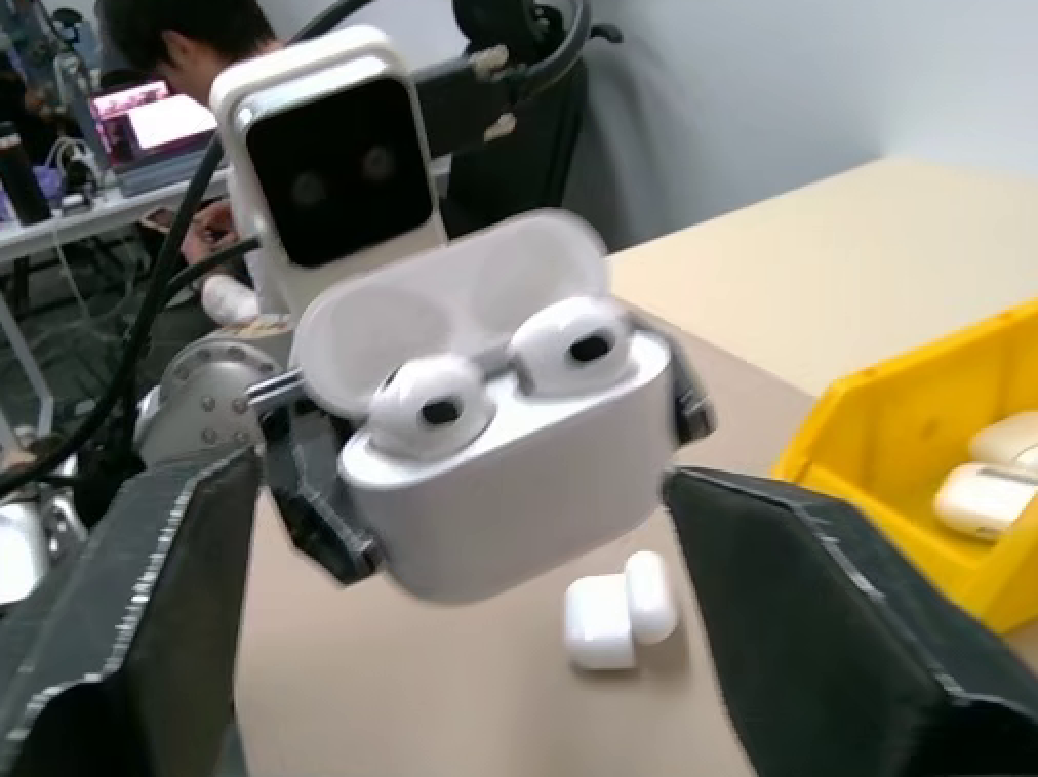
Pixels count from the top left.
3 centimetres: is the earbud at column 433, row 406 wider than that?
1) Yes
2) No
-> 2
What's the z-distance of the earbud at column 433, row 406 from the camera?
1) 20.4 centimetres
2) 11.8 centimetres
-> 2
